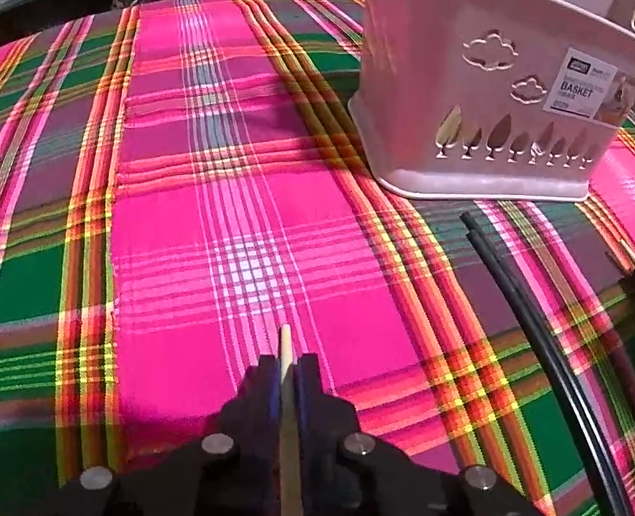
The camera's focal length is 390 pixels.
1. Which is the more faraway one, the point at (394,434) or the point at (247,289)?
point at (247,289)
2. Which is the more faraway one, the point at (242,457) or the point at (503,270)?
point at (503,270)
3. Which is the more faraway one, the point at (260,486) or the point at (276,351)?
point at (276,351)
